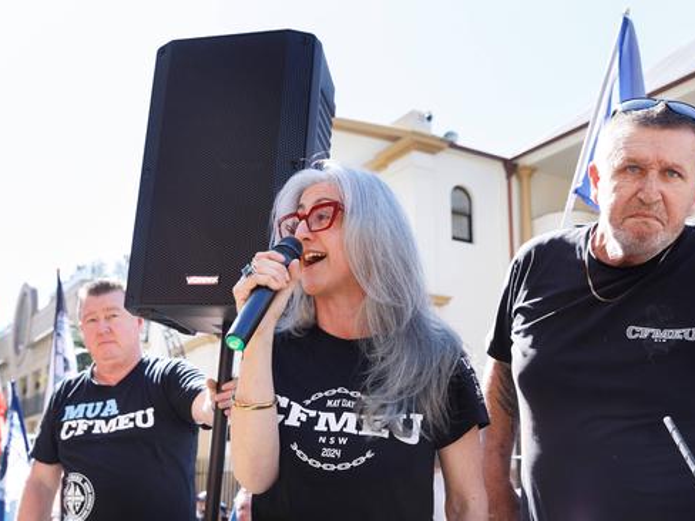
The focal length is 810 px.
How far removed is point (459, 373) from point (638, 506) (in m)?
0.65

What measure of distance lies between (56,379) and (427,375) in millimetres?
7558

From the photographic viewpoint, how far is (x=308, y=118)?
2.70 m

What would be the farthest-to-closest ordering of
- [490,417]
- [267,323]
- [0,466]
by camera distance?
[0,466], [490,417], [267,323]

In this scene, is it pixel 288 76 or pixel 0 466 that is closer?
pixel 288 76

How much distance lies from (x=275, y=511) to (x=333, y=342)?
519 mm

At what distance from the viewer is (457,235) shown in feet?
58.7

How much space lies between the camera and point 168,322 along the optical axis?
110 inches

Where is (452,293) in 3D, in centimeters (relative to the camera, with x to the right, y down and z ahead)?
(223, 71, 1724)

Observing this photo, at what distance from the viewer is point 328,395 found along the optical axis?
2260 millimetres

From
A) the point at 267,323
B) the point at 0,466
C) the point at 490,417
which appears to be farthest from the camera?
the point at 0,466

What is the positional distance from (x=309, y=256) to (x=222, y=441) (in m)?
0.71

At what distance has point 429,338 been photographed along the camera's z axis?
2443 mm

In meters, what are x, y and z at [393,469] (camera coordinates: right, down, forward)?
(0.12, 0.56, 2.18)

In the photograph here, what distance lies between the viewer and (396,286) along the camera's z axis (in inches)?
96.7

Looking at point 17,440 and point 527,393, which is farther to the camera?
point 17,440

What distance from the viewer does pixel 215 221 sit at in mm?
2618

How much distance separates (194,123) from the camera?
2.75 m

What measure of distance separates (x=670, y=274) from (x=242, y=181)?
4.36 feet

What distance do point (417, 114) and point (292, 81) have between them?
51.6 feet

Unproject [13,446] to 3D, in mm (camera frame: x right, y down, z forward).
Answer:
(-3440, 1916, 8530)

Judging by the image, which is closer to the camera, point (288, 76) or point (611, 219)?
point (611, 219)

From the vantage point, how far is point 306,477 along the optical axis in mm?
2162
